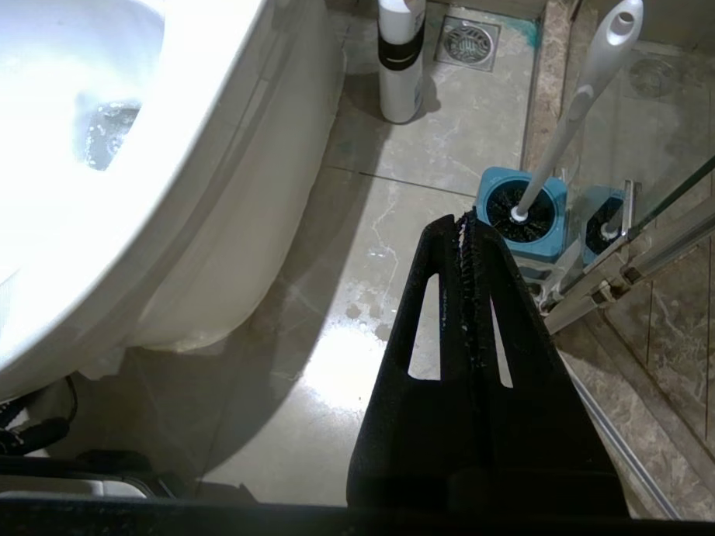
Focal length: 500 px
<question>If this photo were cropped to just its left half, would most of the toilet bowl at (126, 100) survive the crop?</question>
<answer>Yes</answer>
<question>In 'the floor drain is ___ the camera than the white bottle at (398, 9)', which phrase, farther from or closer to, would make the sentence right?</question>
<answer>Farther from</answer>
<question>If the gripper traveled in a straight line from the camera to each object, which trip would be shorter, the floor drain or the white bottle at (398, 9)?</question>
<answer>The white bottle</answer>
